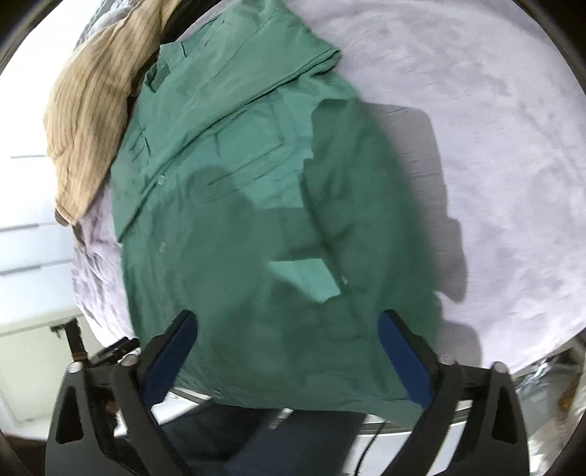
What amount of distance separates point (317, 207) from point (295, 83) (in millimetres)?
125

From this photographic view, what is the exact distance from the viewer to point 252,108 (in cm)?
19.7

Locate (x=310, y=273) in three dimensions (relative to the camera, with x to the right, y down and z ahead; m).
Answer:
(0.013, 0.016, 0.161)

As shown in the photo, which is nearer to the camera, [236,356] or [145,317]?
[236,356]

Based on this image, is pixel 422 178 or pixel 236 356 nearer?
pixel 422 178

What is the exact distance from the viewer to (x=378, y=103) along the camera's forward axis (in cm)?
14.5

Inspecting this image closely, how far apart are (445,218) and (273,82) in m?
0.185

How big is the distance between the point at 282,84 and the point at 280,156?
7.8 centimetres

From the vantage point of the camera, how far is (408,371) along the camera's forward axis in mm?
74

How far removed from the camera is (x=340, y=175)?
154 mm

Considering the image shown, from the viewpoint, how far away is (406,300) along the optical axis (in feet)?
0.427

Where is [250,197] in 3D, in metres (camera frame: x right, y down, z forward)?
(-0.037, -0.048, 0.197)

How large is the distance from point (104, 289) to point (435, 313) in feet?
2.432

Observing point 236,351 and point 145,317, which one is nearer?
point 236,351

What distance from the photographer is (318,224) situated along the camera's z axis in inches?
6.37

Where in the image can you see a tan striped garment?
[91, 109]

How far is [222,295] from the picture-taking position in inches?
7.89

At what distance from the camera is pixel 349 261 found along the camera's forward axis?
0.496 feet
